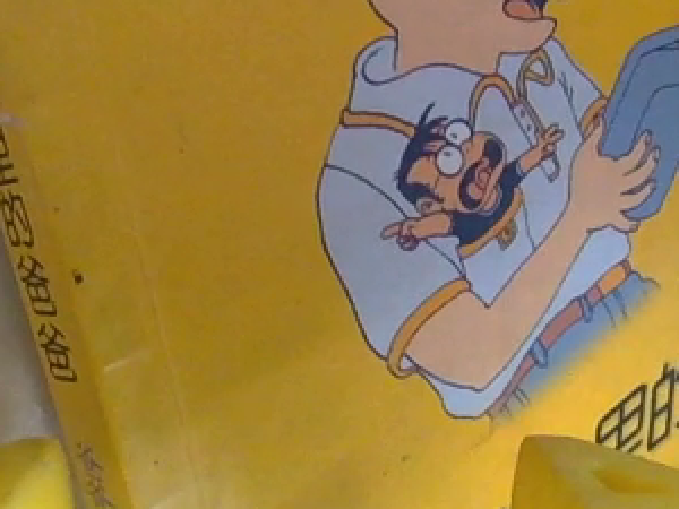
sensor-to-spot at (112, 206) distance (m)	0.086
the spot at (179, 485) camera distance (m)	0.101
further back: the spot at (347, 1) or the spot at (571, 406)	spot at (571, 406)
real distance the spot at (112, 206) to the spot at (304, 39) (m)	0.027
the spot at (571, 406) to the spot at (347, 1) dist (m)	0.073
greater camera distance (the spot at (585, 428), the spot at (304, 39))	spot at (585, 428)
